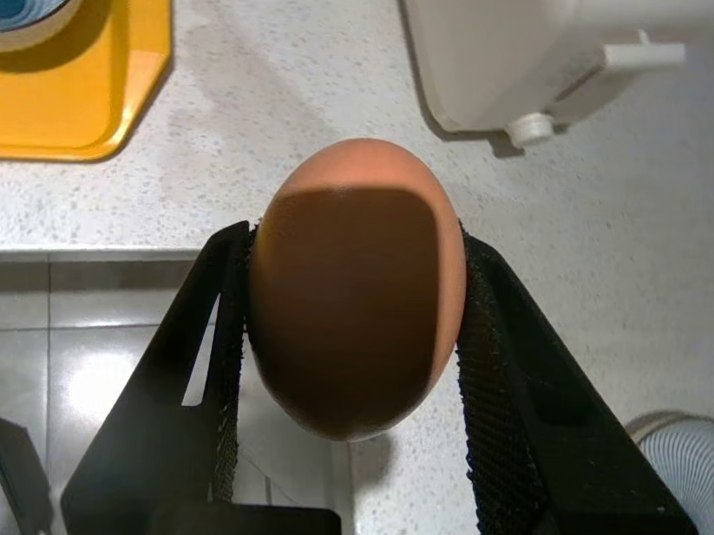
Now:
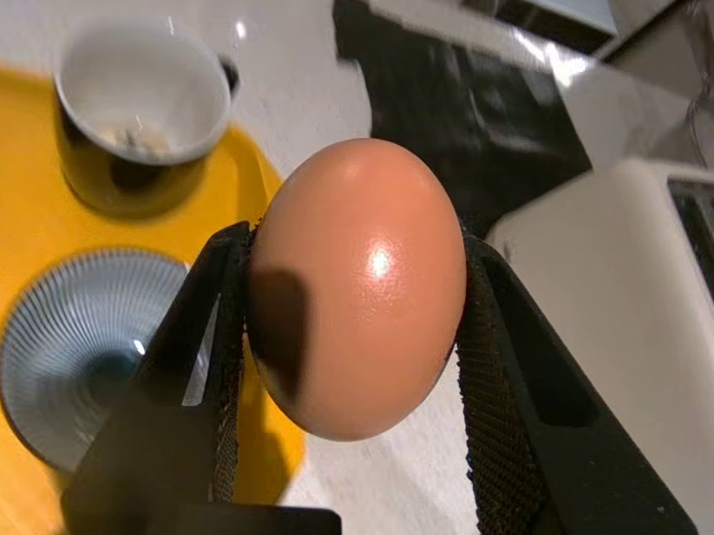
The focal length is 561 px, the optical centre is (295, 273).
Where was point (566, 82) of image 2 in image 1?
out of view
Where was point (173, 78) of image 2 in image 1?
out of view
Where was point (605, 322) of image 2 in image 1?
out of view
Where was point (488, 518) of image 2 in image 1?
on the gripper
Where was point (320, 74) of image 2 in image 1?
out of view
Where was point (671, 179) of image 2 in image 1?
out of view
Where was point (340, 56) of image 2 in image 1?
out of view
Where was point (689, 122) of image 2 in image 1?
out of view
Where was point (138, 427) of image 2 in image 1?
on the gripper
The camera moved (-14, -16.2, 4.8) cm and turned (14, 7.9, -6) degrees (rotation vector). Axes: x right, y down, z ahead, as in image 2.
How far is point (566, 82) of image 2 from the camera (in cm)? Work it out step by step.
Same point in image 1: out of view, so can't triangulate
Depth by eye ~ 58.9 cm
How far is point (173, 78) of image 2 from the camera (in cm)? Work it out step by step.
Same point in image 1: out of view, so can't triangulate
Depth by eye ~ 30.9 cm
